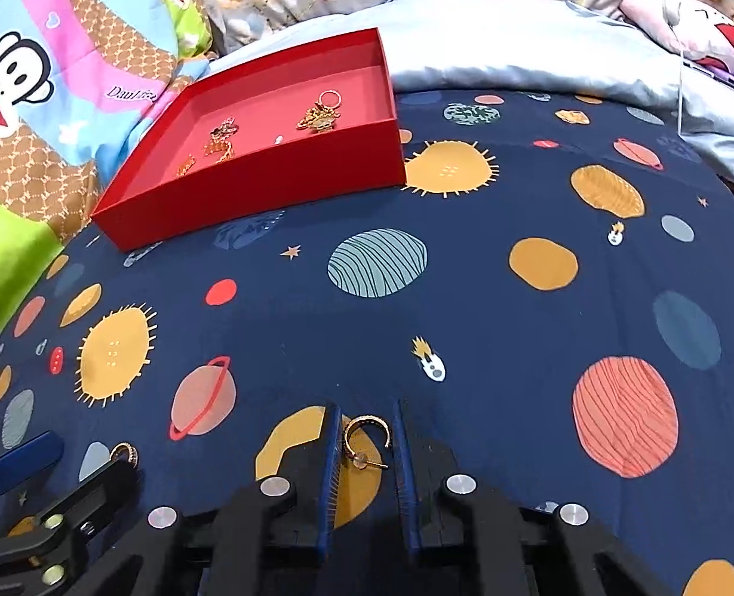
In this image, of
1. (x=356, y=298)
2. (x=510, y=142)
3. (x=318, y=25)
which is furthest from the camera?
(x=318, y=25)

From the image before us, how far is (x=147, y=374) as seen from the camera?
0.164m

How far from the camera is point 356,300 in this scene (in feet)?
0.553

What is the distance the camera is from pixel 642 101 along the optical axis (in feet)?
0.967

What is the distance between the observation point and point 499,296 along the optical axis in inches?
6.02

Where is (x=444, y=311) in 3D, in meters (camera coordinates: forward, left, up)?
(0.154, -0.033, -0.005)

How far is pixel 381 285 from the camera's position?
0.172m

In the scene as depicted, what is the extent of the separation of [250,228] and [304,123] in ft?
0.456

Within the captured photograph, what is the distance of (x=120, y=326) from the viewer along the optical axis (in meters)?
0.194

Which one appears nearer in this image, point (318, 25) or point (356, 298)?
point (356, 298)

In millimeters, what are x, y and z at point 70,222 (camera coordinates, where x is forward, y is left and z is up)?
(355, 378, 105)

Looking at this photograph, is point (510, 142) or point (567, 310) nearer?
point (567, 310)

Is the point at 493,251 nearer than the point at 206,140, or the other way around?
the point at 493,251

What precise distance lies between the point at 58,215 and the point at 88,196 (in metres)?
0.052

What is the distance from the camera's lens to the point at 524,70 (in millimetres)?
321

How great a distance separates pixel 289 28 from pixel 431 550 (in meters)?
1.217

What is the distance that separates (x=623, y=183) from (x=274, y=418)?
251mm

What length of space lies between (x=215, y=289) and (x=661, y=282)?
0.773 ft

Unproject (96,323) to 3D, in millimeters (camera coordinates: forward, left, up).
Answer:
(205, 187, -14)

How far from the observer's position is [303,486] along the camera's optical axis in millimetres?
75

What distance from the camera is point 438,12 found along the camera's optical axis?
0.743m

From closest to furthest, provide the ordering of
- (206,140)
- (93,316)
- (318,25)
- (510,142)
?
(93,316), (510,142), (206,140), (318,25)

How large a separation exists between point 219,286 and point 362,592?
6.62 inches
